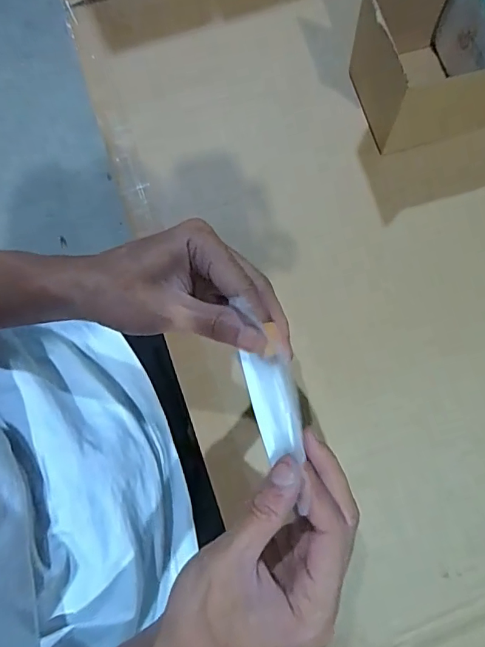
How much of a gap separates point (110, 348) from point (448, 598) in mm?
356

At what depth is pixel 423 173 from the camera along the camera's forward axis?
1.168 feet

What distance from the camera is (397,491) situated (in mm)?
336

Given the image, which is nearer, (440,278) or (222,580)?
(222,580)

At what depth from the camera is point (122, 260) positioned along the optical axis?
274 mm

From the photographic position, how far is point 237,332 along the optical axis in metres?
0.25

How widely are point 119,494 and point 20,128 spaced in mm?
1250

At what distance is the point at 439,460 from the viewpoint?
33.4 cm

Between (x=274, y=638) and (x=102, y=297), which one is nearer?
(x=274, y=638)

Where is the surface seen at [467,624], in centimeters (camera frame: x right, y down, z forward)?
(16.6, 21.5, 32.4)

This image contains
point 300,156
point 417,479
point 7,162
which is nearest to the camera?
point 417,479

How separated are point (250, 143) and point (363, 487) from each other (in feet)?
0.97

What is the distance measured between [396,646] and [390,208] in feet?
1.08

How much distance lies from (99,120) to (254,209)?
0.513 ft

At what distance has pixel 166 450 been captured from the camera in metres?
0.46

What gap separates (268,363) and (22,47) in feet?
4.88

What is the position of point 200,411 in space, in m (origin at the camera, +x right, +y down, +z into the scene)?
(-0.027, 0.064, 0.355)

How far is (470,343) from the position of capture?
34.3 cm

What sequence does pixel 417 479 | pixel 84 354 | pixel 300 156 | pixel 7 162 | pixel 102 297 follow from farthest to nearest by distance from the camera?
1. pixel 7 162
2. pixel 84 354
3. pixel 300 156
4. pixel 417 479
5. pixel 102 297

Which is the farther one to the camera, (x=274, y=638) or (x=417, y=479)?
(x=417, y=479)

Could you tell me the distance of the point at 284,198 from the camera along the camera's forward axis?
0.37m

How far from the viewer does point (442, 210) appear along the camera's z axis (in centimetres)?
35.0

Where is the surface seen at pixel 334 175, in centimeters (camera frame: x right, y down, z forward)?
(8.3, -13.1, 36.7)
